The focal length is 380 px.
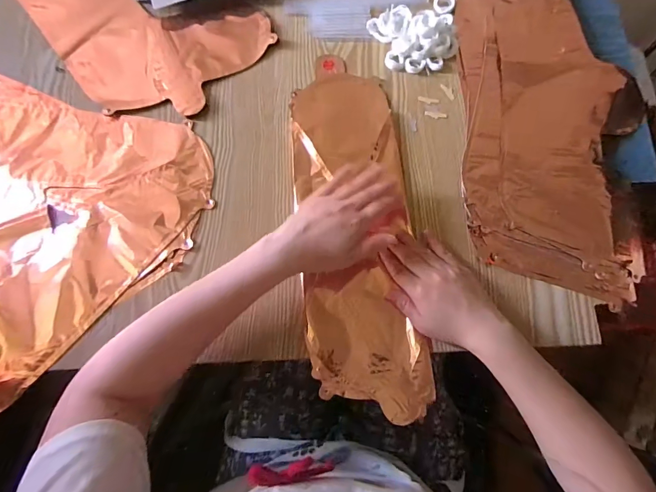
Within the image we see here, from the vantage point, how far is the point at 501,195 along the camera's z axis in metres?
0.425

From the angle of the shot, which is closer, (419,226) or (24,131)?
(419,226)

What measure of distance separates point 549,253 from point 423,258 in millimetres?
150

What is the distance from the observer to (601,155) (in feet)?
1.444

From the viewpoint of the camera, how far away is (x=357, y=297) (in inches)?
16.55

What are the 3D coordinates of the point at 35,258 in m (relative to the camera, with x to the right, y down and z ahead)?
(-0.335, 0.014, 0.469)

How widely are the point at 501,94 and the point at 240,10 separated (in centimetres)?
37.4

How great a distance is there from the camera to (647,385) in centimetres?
53.6

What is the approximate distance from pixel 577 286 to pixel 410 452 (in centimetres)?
29.9

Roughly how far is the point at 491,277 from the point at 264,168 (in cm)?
30.3

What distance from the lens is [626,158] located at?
1.445ft

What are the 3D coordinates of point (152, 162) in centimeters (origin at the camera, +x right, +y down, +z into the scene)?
(-21.7, -10.5, 49.3)

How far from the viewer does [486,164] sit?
443 millimetres

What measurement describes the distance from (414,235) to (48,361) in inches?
17.02

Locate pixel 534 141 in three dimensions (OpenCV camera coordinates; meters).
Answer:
(0.254, -0.127, 0.438)

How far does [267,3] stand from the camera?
1.757ft

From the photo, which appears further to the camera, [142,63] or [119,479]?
[142,63]

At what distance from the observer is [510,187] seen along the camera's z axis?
423mm

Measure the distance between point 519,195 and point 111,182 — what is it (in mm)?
496

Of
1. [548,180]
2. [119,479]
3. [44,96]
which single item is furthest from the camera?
[44,96]

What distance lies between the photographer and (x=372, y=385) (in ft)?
1.296

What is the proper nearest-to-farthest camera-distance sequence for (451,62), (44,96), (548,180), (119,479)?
(119,479) → (548,180) → (451,62) → (44,96)
